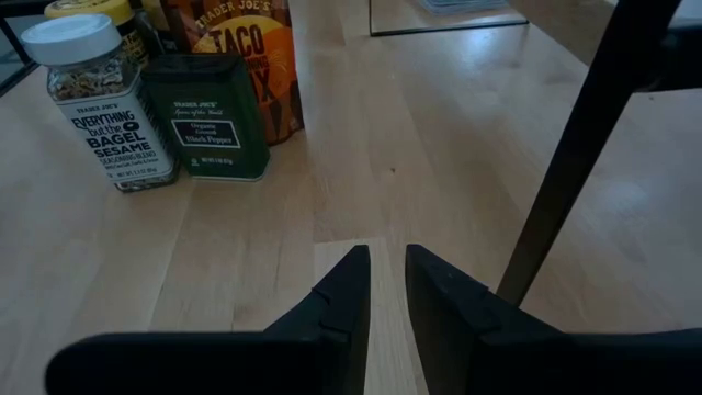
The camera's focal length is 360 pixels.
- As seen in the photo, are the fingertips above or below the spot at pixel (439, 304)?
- Above.
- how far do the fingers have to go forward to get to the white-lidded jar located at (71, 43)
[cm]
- 10.7 centimeters.
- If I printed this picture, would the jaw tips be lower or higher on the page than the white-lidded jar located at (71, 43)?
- Lower.
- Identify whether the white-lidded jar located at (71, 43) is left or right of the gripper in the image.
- Left.
